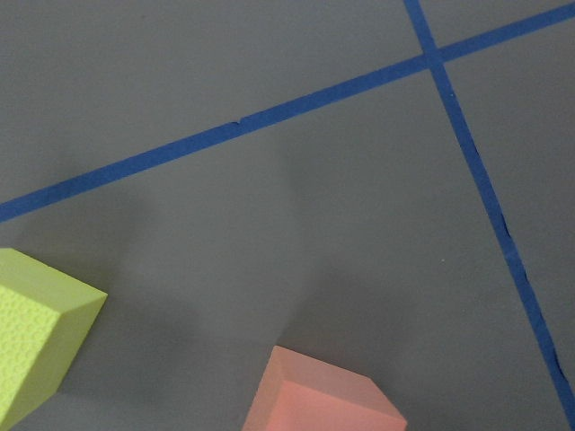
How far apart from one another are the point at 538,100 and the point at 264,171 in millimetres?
187

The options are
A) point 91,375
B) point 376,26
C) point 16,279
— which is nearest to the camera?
point 16,279

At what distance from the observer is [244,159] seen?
0.821 feet

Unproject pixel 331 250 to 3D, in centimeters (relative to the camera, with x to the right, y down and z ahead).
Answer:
(2.7, 2.0, 25.4)

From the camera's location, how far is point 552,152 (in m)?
0.273

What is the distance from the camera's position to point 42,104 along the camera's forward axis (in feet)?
0.785

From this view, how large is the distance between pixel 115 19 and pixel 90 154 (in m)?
0.082

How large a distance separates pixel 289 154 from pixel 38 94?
0.149 m

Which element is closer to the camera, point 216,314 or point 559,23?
point 216,314

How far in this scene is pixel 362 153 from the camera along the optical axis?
258 mm

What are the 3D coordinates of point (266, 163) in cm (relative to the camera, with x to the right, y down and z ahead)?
(-1.3, -3.2, 25.2)

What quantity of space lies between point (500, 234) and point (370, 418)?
14.9 centimetres

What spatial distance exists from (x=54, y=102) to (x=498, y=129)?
27.3 cm

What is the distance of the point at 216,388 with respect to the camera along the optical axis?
24.3 centimetres

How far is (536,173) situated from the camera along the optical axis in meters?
0.272

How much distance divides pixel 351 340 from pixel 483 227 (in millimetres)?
110

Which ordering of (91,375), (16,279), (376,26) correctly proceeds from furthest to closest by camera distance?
(376,26)
(91,375)
(16,279)

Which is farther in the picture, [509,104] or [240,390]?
[509,104]

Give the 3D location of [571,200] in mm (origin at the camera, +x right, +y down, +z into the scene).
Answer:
(187, -11, 274)

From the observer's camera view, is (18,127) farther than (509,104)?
No

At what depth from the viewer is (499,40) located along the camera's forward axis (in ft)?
0.894

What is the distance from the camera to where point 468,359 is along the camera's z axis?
0.261 meters

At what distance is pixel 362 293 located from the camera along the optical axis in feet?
0.836
